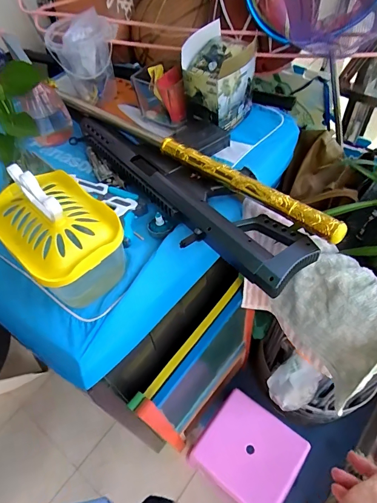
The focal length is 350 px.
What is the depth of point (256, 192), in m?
0.48
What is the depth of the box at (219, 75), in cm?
65.0
